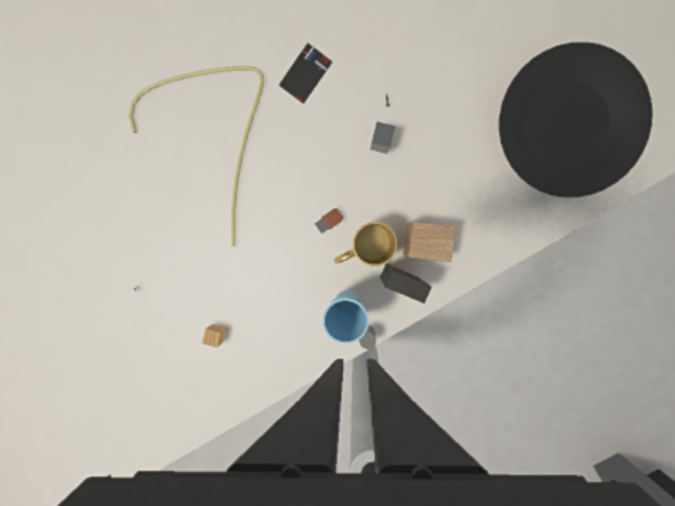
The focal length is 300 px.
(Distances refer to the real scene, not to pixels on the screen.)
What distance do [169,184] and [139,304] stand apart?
0.23 m

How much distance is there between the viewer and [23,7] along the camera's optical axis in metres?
0.54

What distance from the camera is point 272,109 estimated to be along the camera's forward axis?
1.728ft

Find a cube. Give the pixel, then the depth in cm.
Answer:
[214, 335], 53.3 cm

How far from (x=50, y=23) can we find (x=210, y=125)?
0.32 meters

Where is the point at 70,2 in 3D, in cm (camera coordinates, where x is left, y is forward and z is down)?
(45.1, 53.5, -42.5)

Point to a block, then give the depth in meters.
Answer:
(428,241), 0.466 meters

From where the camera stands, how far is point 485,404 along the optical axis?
4.432ft

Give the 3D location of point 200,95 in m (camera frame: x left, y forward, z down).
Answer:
(0.233, 0.533, -0.271)

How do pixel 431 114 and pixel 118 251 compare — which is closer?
pixel 431 114

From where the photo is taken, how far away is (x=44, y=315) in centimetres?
58.0

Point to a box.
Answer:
(404, 284)

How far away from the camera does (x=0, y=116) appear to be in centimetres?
55.8

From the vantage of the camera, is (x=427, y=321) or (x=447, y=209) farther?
(x=427, y=321)

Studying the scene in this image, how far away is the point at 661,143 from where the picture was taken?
19.30 inches

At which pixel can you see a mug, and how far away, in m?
(372,245), 0.529 m

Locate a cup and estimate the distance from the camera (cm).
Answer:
(345,318), 52.0 cm

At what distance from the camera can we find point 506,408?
134.6cm

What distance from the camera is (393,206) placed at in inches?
20.69

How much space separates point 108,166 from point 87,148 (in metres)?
0.05

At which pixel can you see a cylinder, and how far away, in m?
[367,339], 0.503 m

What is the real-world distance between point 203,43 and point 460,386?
149.4 cm

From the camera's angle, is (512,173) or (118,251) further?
(118,251)
